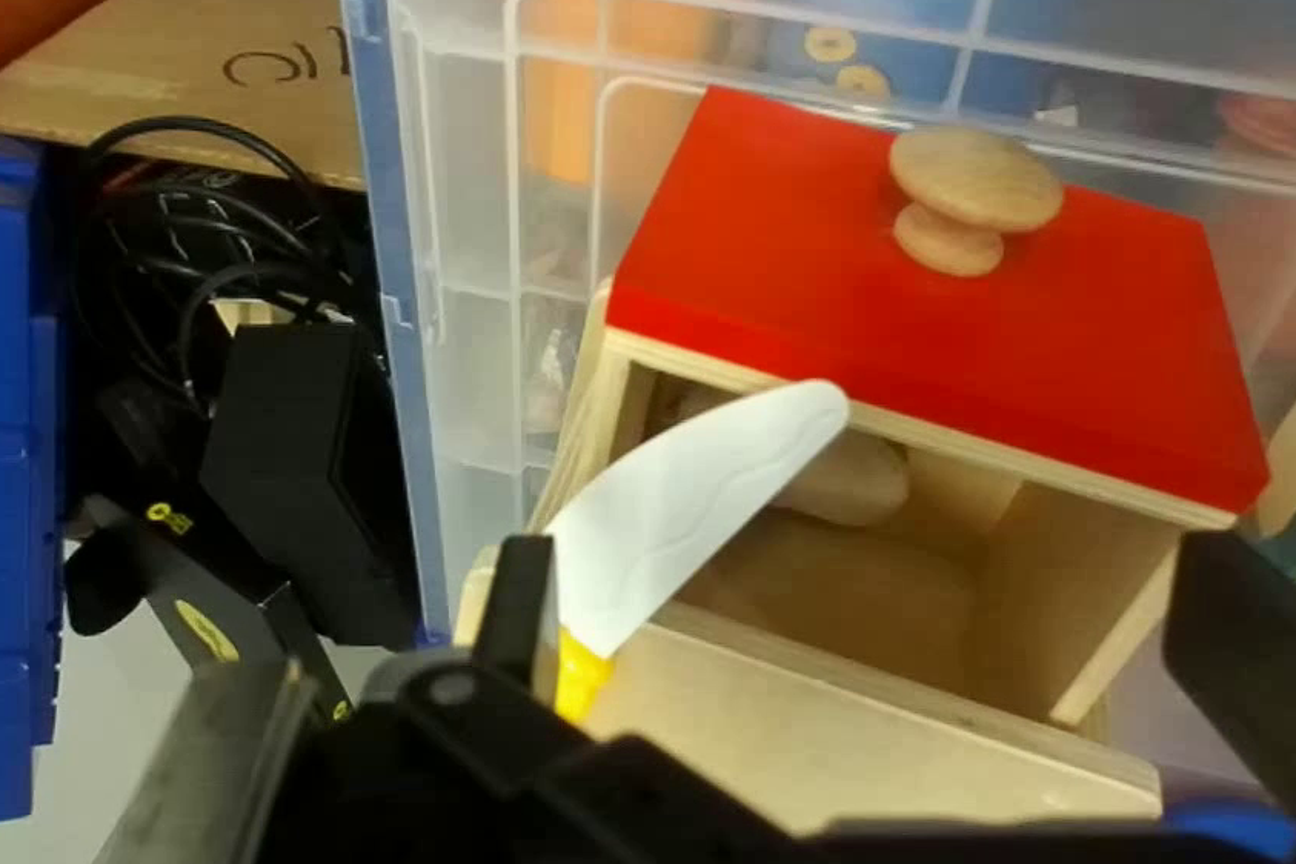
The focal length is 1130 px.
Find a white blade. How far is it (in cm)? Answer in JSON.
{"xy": [664, 506], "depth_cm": 19.8}
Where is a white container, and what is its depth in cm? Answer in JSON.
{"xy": [1204, 45], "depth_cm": 23.8}
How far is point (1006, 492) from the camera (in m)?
0.308
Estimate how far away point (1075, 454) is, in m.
0.190
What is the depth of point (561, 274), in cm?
31.7
